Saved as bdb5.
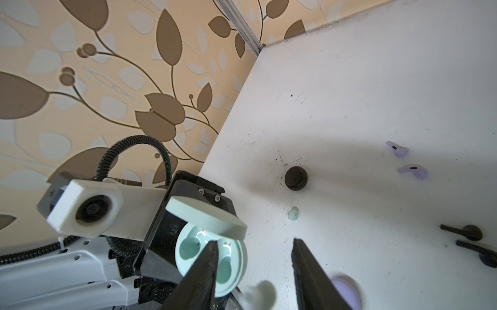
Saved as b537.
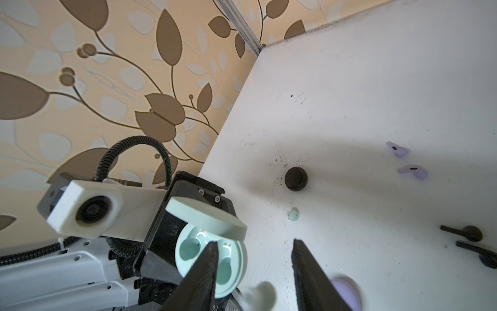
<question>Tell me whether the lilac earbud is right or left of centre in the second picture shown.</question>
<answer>right</answer>
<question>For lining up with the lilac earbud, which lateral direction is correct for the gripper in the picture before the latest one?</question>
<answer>right</answer>
